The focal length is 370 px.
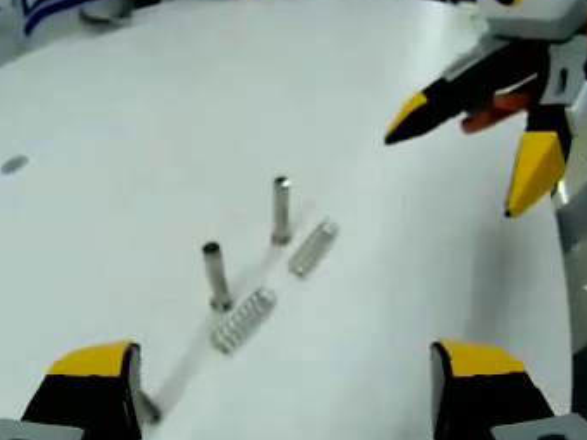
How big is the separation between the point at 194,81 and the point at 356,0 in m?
0.93

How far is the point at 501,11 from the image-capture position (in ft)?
0.61

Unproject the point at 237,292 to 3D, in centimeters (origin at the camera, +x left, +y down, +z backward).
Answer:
(3.9, 5.2, -25.3)

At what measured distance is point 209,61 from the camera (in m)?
0.60

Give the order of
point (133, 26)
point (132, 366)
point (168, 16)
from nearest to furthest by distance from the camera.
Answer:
1. point (132, 366)
2. point (133, 26)
3. point (168, 16)

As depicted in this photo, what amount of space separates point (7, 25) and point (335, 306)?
3.557ft

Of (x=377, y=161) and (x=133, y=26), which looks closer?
(x=377, y=161)

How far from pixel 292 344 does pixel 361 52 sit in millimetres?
601

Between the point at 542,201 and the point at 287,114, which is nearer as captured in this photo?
the point at 542,201

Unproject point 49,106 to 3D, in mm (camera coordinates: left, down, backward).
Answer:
(394, -173, -474)

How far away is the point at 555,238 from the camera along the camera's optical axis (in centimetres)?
29.0

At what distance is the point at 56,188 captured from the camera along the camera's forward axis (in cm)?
32.5

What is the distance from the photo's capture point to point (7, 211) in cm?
29.5

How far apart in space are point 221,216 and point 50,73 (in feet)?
1.97

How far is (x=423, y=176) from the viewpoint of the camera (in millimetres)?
357

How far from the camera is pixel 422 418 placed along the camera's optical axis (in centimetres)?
18.6

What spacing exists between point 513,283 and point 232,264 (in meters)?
0.23

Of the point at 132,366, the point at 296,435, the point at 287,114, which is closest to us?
the point at 132,366

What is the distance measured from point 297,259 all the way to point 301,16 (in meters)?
0.85

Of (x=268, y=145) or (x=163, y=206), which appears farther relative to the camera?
(x=268, y=145)

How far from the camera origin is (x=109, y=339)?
216 mm

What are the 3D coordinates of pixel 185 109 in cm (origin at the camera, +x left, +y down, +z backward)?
(14.3, -14.4, -45.4)

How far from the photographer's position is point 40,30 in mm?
1591
